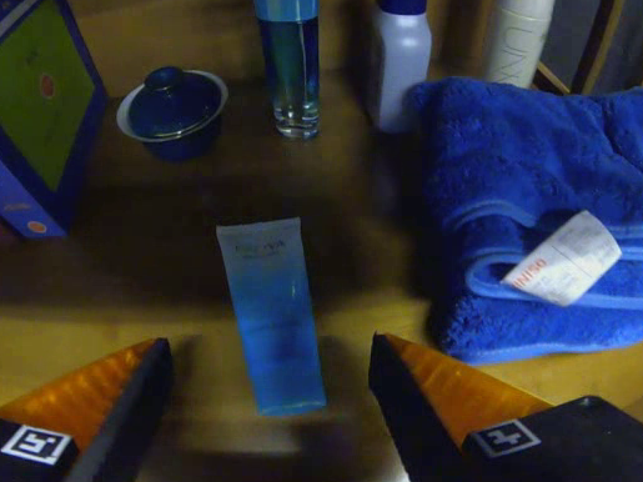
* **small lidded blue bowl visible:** Yes
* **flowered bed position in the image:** Flowered bed not visible
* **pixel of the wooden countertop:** (137, 277)
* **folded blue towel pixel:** (549, 204)
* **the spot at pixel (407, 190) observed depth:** 25 cm
